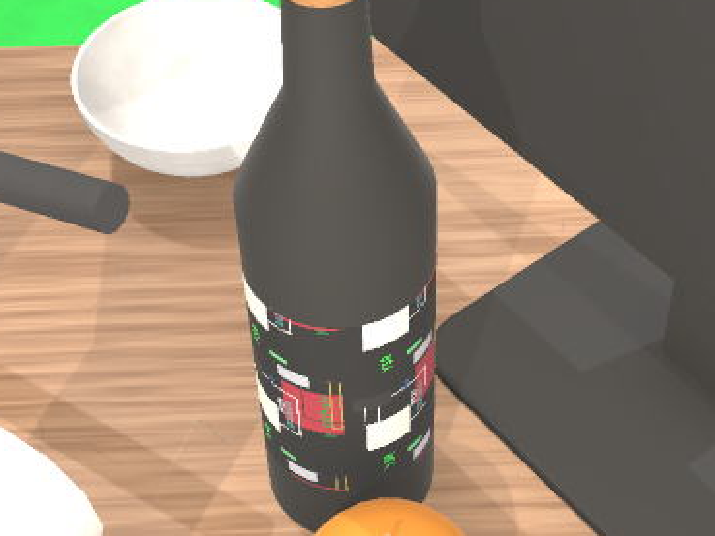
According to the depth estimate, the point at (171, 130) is 32.8 inches from the camera.
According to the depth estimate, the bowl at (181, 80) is 33.7 inches from the camera.
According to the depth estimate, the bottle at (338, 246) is 20.5 inches from the camera.
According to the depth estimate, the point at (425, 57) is 29.0 inches from the camera.
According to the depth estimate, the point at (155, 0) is 33.0 inches from the camera.
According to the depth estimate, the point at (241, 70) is 33.6 inches from the camera.
